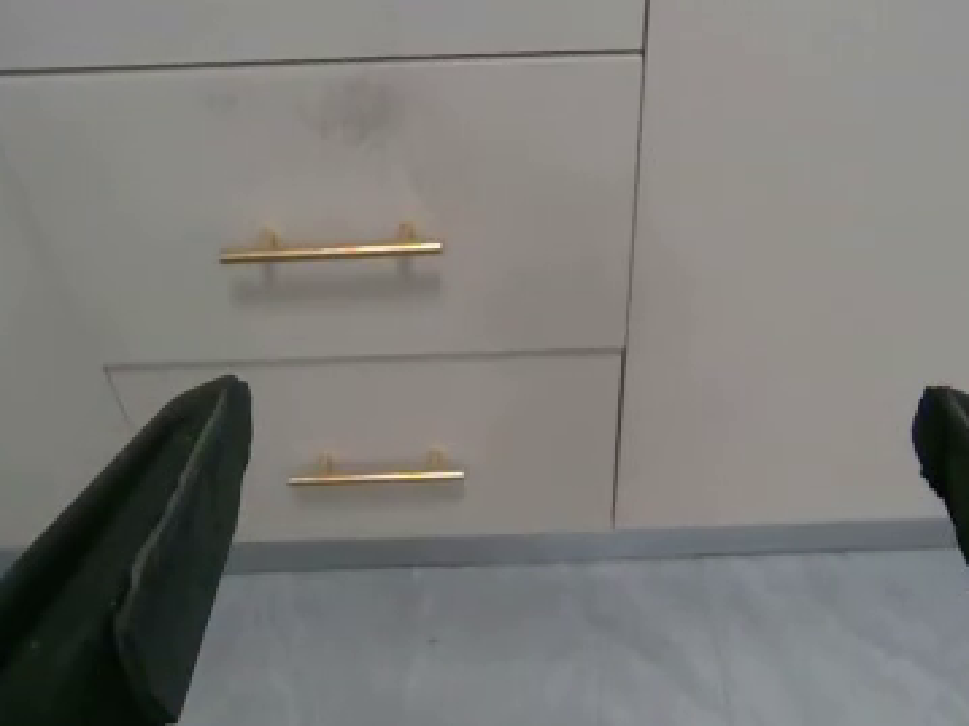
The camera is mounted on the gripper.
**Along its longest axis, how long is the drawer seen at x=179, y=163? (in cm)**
At full length, the drawer seen at x=179, y=163 measures close to 40.7cm.

